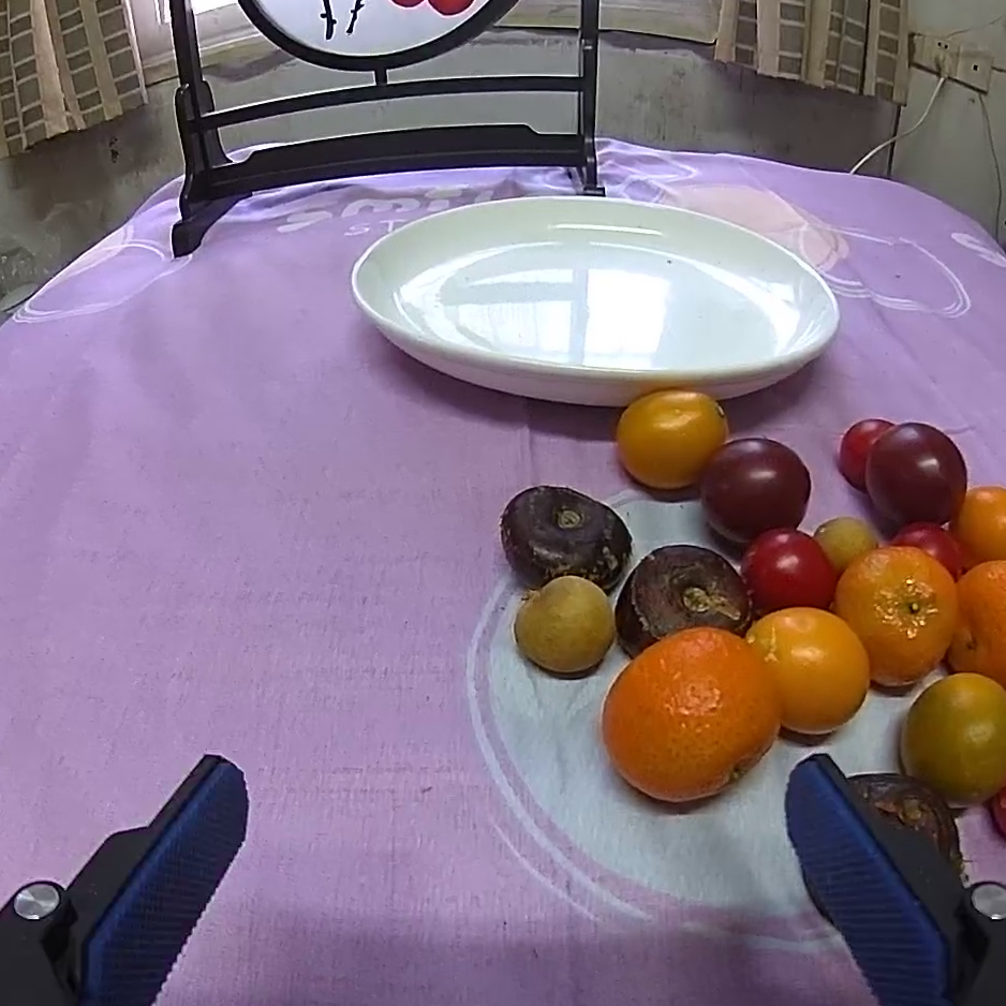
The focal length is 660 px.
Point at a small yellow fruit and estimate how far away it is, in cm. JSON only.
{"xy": [563, 625], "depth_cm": 18.2}
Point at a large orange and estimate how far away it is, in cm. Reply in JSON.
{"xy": [694, 708], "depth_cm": 14.4}
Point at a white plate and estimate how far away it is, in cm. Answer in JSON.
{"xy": [587, 301], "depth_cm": 34.4}
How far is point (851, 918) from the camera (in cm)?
8.1
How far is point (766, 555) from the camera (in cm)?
19.5
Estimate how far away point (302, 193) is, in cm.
51.2
